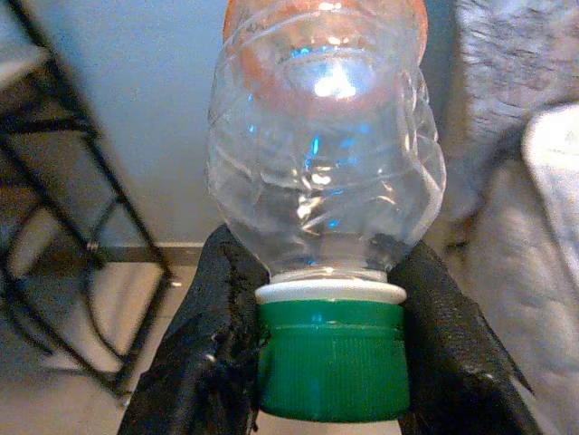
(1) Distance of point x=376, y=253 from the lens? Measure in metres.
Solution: 0.069 m
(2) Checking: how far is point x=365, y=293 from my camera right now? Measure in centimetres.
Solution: 6.1 cm
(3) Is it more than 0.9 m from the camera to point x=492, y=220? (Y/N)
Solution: N
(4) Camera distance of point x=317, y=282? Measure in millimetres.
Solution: 62 mm
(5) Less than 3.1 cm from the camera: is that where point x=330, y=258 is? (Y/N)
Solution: N
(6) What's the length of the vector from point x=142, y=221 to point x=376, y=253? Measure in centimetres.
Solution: 92.2 cm
